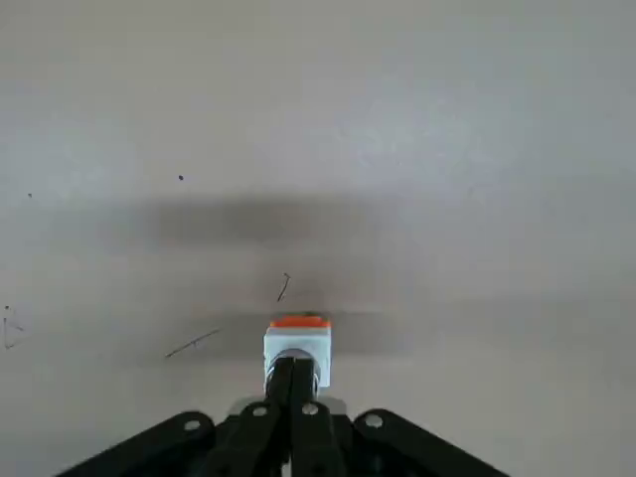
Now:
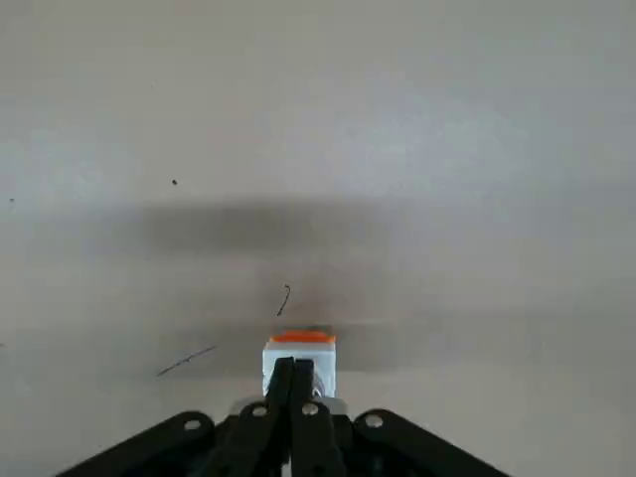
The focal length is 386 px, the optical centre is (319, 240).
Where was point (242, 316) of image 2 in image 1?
[245, 303]
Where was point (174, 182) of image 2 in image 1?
[180, 177]
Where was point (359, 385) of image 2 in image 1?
[355, 368]
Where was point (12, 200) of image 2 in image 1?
[29, 194]
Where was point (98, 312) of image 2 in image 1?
[109, 300]
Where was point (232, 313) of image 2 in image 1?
[235, 301]
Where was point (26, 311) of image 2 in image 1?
[41, 299]
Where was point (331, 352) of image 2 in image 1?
[327, 336]
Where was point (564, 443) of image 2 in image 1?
[547, 422]
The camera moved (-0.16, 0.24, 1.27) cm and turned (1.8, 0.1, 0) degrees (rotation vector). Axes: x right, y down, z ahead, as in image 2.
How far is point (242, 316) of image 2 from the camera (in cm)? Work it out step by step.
In image 1: (245, 303)
Lens distortion: small
Without the rotation = (245, 303) rotated by (-1.8, -0.1, 0) degrees = (244, 316)
Parallax in x = 244 - 242 = 2 px, too small to triangulate
Depth ~ 24.0 cm
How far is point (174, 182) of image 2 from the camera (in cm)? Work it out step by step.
In image 1: (180, 177)
Lens distortion: small
Without the rotation = (180, 177) rotated by (-1.8, -0.1, 0) degrees = (180, 189)
Parallax in y = 189 - 182 = 7 px, too small to triangulate
Depth ~ 23.3 cm
